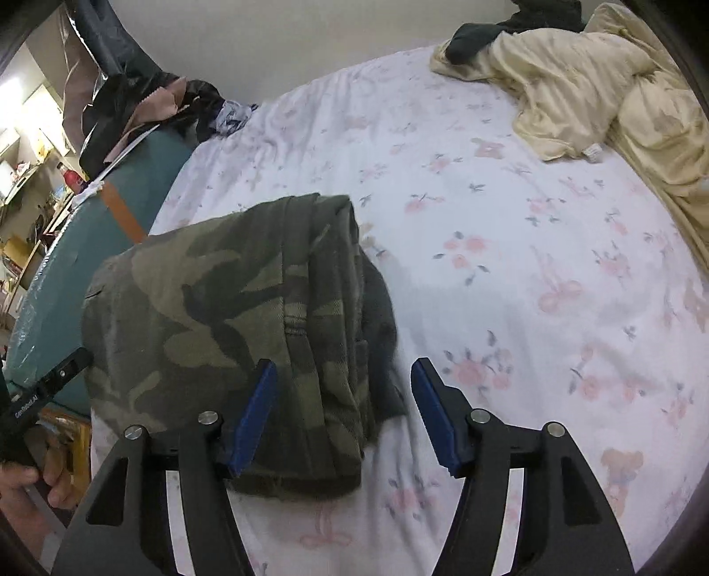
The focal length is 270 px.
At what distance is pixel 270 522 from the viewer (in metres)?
0.171

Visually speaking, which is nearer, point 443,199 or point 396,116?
point 443,199

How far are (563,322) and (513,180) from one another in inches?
6.97

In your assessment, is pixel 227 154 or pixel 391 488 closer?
pixel 391 488

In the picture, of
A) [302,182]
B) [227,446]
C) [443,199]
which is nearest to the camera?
[227,446]

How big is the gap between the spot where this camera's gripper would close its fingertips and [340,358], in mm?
14

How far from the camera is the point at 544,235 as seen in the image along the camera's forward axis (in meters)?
0.202

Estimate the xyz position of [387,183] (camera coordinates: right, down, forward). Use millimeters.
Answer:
(53, -135, 307)

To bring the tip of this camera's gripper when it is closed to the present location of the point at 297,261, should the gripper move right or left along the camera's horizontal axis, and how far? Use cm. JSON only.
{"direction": "left", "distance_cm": 2.7}

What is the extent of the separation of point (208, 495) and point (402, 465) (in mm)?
164

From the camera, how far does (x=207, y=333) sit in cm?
14.4

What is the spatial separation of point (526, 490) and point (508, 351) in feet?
0.461

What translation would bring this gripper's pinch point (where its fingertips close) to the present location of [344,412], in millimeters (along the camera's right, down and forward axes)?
(0, 29, 12)

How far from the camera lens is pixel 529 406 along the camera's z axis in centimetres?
15.0

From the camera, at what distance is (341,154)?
1.289ft

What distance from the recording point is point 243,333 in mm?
144

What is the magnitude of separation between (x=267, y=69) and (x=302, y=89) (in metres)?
0.237

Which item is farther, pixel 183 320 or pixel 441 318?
pixel 441 318

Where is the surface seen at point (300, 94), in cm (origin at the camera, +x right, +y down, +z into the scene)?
(-14.3, -66.6, 72.2)

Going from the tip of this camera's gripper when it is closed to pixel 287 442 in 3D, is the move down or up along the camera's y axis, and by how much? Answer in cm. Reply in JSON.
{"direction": "down", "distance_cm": 4.5}

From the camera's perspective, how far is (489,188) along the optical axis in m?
0.252

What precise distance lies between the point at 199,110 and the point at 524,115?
37.03 inches

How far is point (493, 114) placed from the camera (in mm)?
350

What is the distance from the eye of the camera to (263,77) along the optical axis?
31.62 inches

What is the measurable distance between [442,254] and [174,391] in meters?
0.232

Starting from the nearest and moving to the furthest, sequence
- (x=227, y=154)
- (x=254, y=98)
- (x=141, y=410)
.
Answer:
(x=141, y=410), (x=227, y=154), (x=254, y=98)

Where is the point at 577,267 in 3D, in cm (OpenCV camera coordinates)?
(20.8, -2.4, 17.6)
